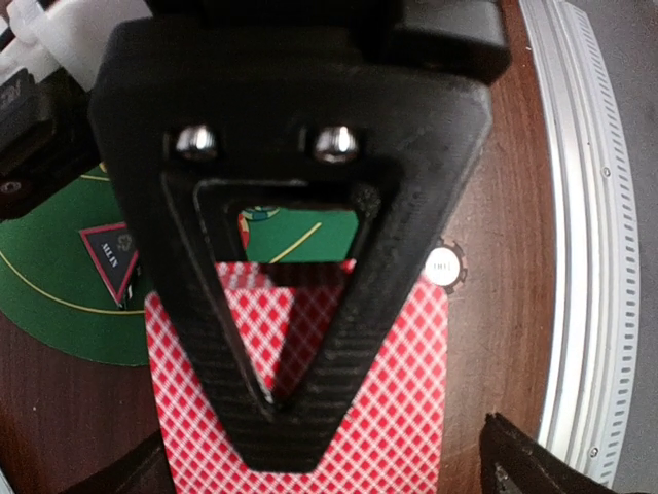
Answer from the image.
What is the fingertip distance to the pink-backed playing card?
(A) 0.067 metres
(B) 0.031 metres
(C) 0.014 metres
B
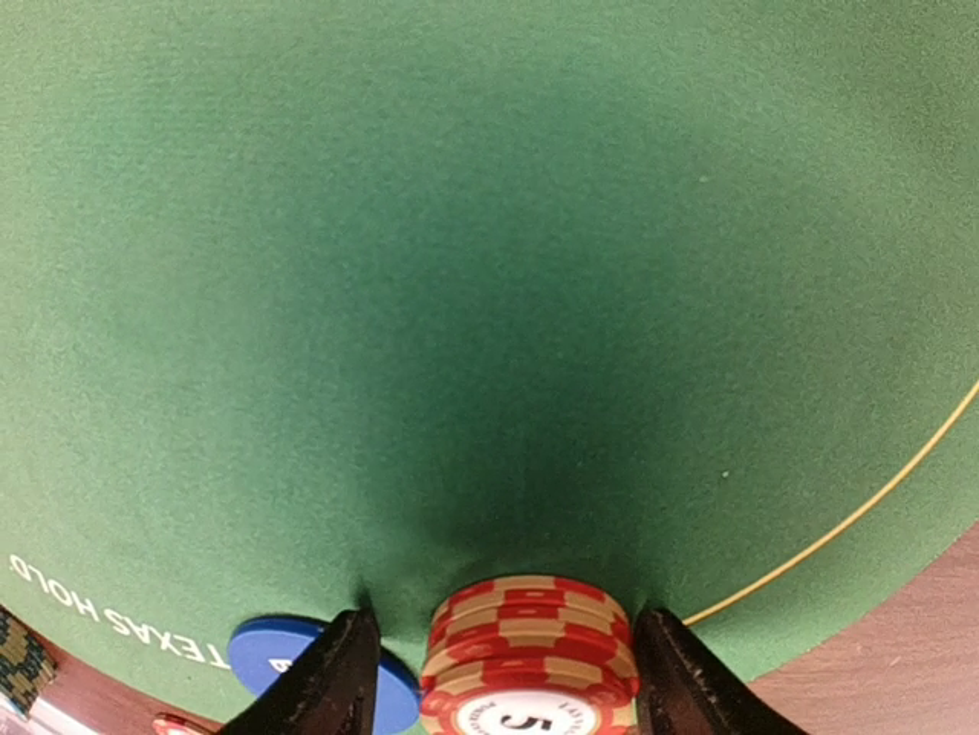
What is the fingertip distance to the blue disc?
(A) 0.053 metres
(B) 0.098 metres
A
